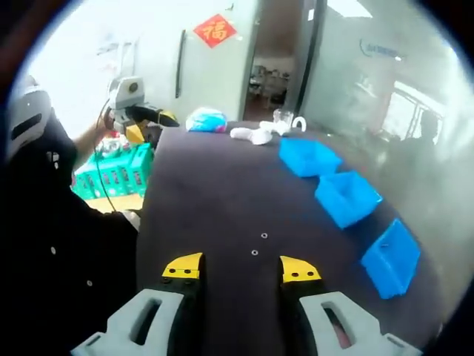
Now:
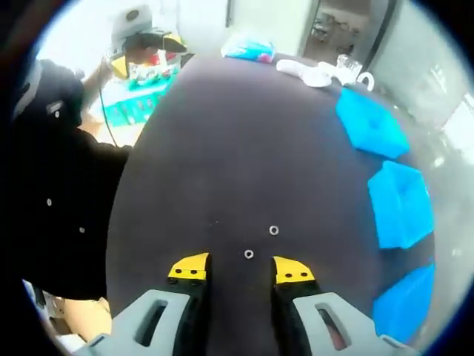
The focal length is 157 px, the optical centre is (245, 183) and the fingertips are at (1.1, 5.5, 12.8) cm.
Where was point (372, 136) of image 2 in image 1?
[310, 164]
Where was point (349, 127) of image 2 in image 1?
[291, 165]
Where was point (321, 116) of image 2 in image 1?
[270, 164]
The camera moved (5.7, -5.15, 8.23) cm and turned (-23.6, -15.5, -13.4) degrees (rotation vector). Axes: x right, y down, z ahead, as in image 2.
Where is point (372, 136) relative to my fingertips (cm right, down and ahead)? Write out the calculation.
In image 1: (310, 164)
Lens distortion: too large to triangulate
Depth by eye: about 18.7 cm
Right of the camera: about 20.9 cm
Down from the camera: about -7.7 cm
Offset = (right, down, depth) - fingertips = (20.9, -7.7, 18.7) - (1.1, 5.5, 12.8) = (19.8, -13.2, 5.9) cm
If I closed now, would that point be between the fingertips? no
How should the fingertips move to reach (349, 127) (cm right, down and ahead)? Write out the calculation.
In image 1: (291, 165)
Lens distortion: too large to triangulate
Depth by eye: about 22.8 cm
Right of the camera: about 19.0 cm
Down from the camera: about -10.2 cm
Offset = (right, down, depth) - fingertips = (19.0, -10.2, 22.8) - (1.1, 5.5, 12.8) = (17.9, -15.7, 10.0) cm
If I closed now, would that point be between the fingertips? no
